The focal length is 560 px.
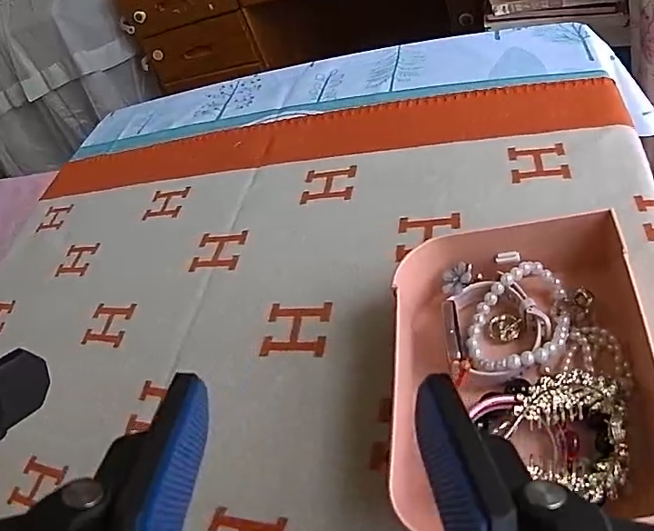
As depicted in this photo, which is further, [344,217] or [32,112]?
[32,112]

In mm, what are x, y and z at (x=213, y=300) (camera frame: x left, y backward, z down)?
(86, -418, 27)

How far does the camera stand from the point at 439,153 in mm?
453

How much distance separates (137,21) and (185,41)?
152 millimetres

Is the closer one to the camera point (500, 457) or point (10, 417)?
point (500, 457)

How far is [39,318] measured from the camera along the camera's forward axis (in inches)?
18.79

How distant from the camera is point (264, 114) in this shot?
23.50 inches

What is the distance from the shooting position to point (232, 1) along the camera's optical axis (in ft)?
4.115

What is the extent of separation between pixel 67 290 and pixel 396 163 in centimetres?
32.8

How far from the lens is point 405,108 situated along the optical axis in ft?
1.691

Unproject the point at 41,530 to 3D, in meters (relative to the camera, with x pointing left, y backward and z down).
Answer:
(0.041, -0.066, 0.039)

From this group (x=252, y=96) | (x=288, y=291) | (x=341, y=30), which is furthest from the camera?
(x=341, y=30)

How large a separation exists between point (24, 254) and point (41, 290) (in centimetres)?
9.5

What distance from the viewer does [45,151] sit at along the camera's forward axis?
1640 mm

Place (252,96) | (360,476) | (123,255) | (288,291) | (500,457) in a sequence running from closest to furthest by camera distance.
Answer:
(500,457) → (360,476) → (288,291) → (123,255) → (252,96)

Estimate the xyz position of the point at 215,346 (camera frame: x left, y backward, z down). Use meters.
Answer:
(0.079, -0.387, 0.058)

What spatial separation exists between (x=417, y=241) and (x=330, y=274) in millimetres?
67

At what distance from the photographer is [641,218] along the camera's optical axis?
33.6 cm

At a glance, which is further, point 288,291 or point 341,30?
point 341,30

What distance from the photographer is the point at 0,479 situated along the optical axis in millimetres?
356

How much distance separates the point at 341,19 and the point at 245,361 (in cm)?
132.1

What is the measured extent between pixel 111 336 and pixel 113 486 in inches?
14.77

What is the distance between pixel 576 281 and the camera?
319mm
